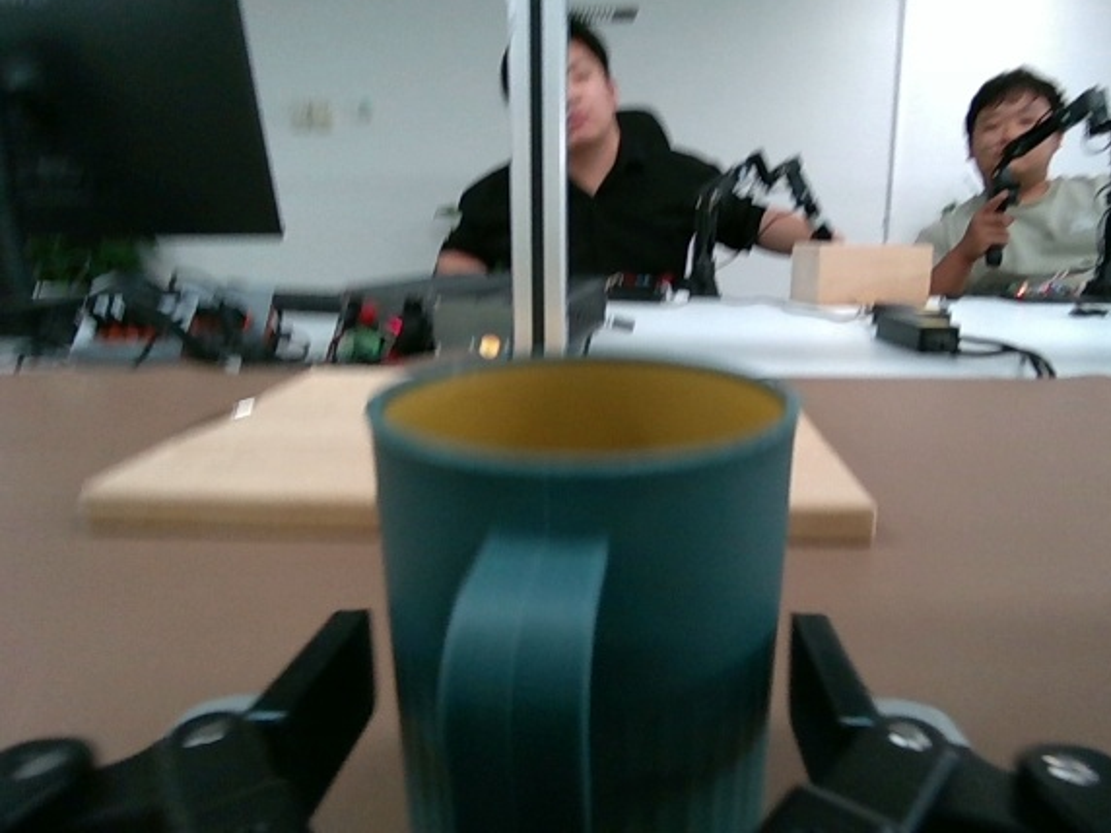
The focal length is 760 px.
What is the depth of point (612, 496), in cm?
10.6
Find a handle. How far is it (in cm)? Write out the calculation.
Location: (509, 676)
Edge pixels: (438, 677), (590, 687)
Apparent size = √((590 - 438)² + (687 - 677)²) = 152 px
Physical size ≈ 1.9 cm
Distance = focal length · physical size / apparent size = 760 · 1.9 / 152 = 9.5 cm
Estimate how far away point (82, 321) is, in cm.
66.7
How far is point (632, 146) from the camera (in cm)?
154.8
